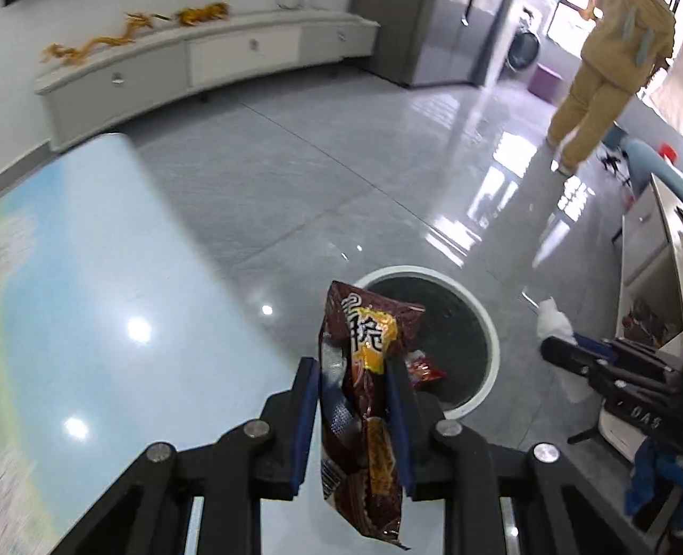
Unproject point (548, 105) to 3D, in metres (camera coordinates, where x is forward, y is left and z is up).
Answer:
(2.581, -2.152, 1.824)

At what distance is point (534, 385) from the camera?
28.00 inches

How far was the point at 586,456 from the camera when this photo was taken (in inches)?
23.10

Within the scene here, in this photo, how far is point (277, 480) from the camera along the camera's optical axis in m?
0.063

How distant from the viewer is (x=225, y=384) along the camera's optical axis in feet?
0.583

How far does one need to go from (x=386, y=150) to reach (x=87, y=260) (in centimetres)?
120.4

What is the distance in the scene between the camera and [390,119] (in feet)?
4.703

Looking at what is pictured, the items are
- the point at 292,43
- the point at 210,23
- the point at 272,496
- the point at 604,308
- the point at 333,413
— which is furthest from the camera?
the point at 292,43

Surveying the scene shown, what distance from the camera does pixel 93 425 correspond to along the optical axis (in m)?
0.143

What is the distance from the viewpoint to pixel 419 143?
133.2cm

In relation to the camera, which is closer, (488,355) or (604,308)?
(488,355)

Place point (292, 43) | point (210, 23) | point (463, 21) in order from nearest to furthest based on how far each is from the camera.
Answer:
1. point (210, 23)
2. point (292, 43)
3. point (463, 21)

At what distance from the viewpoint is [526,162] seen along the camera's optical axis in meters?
1.479

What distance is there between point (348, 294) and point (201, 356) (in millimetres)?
110

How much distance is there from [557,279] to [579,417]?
50.0 cm

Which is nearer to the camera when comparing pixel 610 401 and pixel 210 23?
pixel 610 401

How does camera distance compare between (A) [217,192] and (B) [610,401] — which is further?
(A) [217,192]

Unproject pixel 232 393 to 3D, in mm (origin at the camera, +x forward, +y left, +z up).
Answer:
(175, 64, -67)

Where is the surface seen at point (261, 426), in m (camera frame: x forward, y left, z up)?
(0.077, 0.021, -0.038)

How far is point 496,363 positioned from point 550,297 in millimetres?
666

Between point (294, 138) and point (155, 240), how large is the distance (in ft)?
3.576

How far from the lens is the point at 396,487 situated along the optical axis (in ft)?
0.302

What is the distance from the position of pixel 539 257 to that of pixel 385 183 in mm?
617
